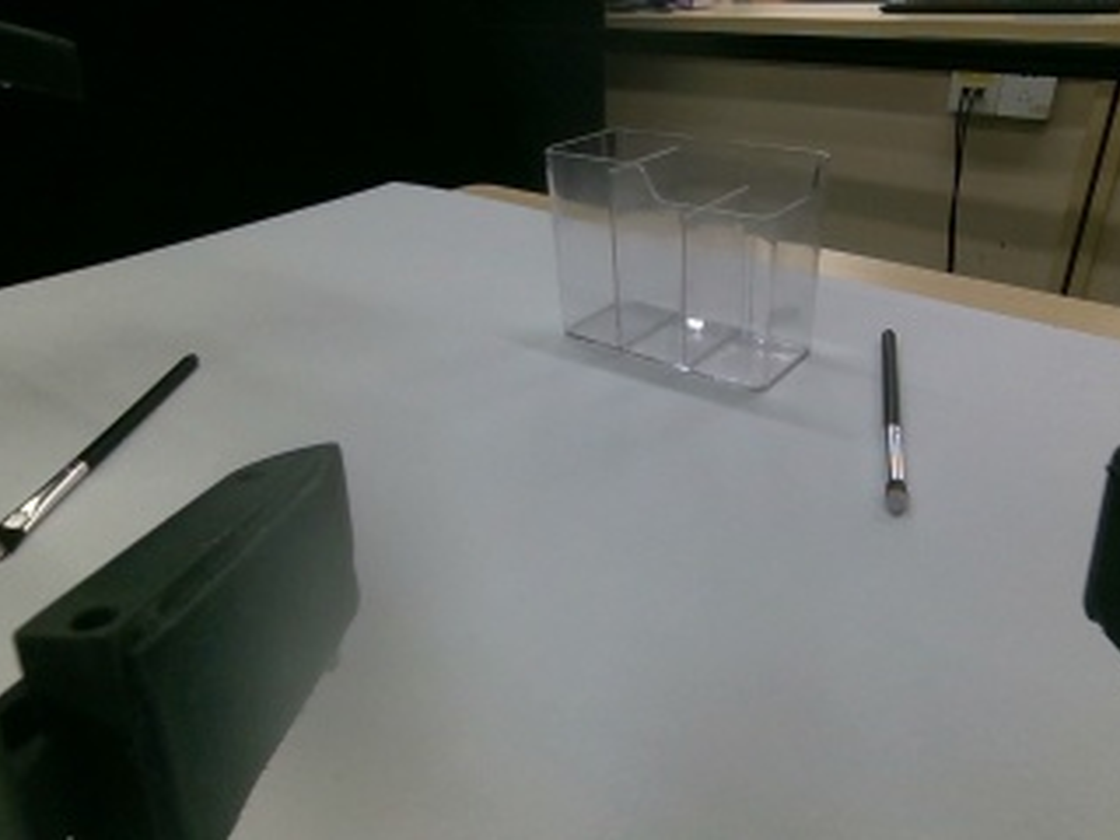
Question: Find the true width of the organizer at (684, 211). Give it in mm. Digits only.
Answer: 130

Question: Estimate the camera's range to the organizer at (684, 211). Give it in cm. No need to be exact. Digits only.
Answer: 34

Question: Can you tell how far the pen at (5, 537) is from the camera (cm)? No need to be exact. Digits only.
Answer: 28

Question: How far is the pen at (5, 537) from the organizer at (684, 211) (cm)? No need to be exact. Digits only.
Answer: 29

